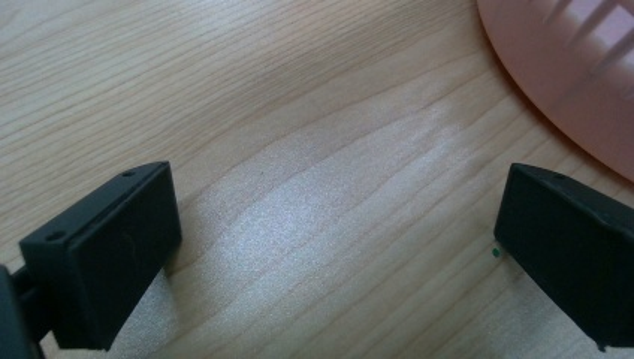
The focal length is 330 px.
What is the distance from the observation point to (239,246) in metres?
0.103

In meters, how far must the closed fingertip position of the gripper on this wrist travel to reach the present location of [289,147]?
0.024

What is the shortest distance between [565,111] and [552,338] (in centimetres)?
7.7

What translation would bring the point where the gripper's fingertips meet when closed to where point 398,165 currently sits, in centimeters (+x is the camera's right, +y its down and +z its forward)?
(1.8, -0.7, 0.1)

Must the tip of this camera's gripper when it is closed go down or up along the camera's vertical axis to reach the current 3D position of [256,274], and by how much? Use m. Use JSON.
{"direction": "down", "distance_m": 0.027}

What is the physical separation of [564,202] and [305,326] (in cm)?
7.3

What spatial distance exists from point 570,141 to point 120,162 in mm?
163

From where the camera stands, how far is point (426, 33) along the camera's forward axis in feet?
0.441

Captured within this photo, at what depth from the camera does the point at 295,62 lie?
0.128 metres

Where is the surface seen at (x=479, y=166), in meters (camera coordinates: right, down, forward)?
(0.057, -0.004, 0.113)

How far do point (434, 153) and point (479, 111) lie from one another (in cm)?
2.6

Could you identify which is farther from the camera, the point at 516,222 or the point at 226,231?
the point at 226,231

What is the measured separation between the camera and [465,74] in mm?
128

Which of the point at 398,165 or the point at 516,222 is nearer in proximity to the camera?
the point at 516,222

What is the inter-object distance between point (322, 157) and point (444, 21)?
0.083 meters

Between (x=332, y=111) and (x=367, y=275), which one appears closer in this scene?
(x=367, y=275)

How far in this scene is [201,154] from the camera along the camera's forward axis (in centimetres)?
11.5

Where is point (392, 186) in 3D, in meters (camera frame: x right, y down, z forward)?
(0.026, 0.002, 0.111)

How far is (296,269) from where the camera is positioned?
101 mm

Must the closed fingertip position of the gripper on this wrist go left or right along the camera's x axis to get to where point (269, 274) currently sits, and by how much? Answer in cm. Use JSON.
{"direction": "left", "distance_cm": 2.4}

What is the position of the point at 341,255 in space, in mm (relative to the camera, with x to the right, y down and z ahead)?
(8, 24, 103)

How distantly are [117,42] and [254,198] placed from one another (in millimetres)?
91

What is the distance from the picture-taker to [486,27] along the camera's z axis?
5.35 inches

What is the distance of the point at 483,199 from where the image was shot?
10.9 centimetres

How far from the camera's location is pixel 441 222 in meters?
0.106
